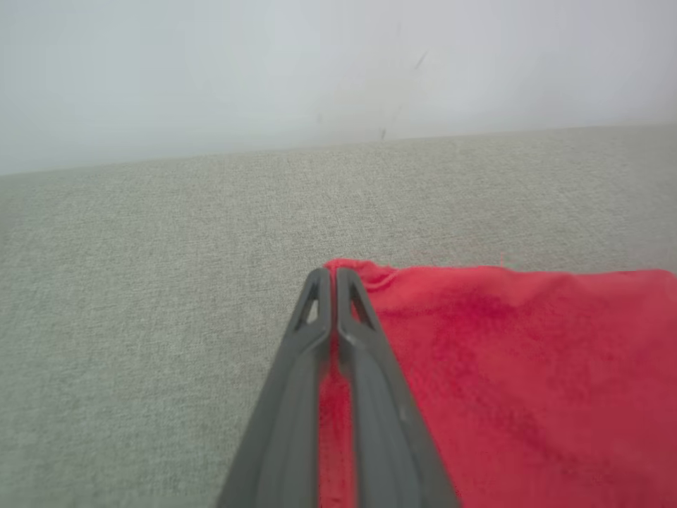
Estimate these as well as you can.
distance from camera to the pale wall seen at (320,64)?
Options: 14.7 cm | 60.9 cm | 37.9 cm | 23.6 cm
37.9 cm
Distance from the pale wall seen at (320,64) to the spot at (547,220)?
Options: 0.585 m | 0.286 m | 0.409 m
0.286 m
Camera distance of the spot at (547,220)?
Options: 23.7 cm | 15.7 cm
23.7 cm
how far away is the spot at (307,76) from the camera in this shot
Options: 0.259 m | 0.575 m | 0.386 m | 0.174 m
0.386 m
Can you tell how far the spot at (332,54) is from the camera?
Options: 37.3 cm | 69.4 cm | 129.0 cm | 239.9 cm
37.3 cm
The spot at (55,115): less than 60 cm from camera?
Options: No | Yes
Yes
